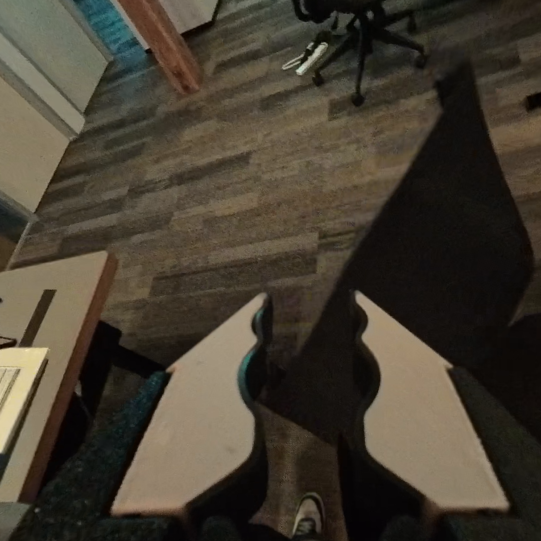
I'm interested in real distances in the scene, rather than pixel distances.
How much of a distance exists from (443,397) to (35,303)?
1.049 metres

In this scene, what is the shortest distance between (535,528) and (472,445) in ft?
0.057

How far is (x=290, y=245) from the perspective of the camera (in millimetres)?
1860

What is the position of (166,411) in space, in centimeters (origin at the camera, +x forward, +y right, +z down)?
(8.0, -2.3, 3.3)

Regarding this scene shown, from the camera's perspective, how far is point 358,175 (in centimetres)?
191.7

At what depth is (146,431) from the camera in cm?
7.5

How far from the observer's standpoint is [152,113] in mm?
3373

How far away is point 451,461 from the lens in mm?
60

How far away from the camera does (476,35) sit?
6.885 feet

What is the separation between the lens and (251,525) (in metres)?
0.794

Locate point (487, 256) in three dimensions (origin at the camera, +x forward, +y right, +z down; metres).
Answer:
(0.490, 0.313, -0.015)

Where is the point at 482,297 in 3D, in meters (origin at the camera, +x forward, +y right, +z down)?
(0.498, 0.317, 0.045)

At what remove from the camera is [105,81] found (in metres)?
4.214

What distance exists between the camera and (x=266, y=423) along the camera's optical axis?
4.489 ft
